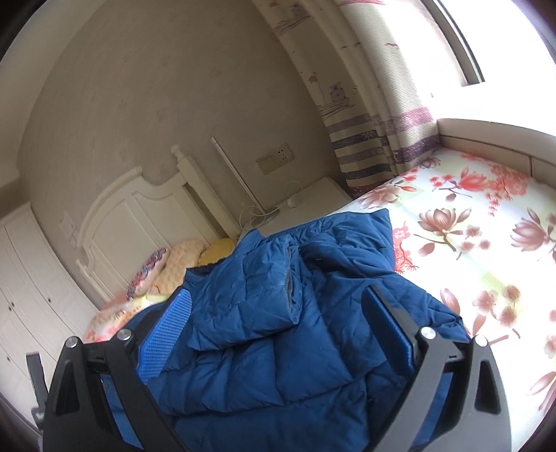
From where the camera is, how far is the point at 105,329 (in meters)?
0.41

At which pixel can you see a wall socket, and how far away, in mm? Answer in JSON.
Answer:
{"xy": [276, 160], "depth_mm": 1037}

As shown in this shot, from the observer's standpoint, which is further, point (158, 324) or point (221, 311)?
point (221, 311)

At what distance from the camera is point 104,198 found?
107.0 centimetres

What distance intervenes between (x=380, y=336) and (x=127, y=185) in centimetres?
137.5

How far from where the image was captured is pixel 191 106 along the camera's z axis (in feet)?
3.00

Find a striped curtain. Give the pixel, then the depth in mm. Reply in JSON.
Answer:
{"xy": [369, 145], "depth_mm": 656}

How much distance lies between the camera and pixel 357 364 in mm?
113

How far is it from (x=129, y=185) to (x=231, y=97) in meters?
0.77

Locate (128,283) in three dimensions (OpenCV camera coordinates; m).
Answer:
(-1.169, 0.448, 1.364)

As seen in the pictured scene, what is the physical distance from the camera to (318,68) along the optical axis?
0.59m

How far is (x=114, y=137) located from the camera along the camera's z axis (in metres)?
0.95

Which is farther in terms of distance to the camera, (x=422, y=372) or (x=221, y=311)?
(x=221, y=311)

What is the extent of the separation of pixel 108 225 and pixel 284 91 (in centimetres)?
136.6

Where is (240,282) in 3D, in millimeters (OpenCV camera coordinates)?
(-38, 58, 218)

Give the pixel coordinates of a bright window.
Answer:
(507, 36)

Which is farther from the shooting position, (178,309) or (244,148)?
(244,148)

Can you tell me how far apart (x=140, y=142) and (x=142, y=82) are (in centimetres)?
36.4

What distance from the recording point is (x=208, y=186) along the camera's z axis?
106.6 centimetres

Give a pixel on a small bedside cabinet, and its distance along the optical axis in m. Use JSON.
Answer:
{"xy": [313, 201], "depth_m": 0.872}

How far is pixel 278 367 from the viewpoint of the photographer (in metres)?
0.15
